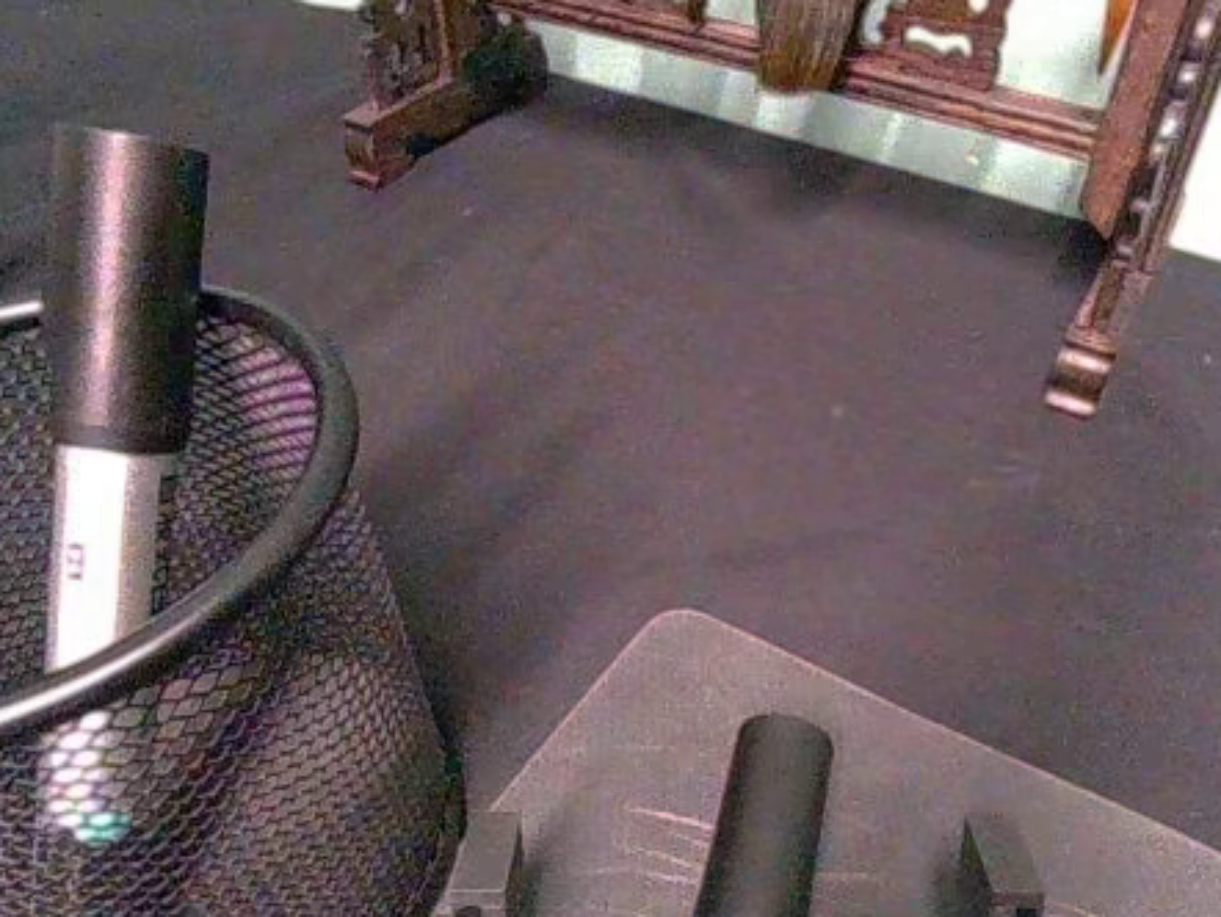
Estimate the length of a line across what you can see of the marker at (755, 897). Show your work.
Actual span ~ 1.9 cm
Edge pixels: (701, 889), (810, 907)
Apparent span = sqrt((810 - 701)**2 + (907 - 889)**2) = 110 px
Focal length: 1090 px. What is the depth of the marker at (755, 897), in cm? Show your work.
Distance from the camera = focal length * actual span / apparent span = 1090 * 1.9 / 110 = 18.8 cm
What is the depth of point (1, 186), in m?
0.386
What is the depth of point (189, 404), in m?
0.162
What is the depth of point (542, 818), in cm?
21.1
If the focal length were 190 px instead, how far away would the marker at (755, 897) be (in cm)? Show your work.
Distance from the camera = focal length * actual span / apparent span = 190 * 1.9 / 110 = 3.3 cm
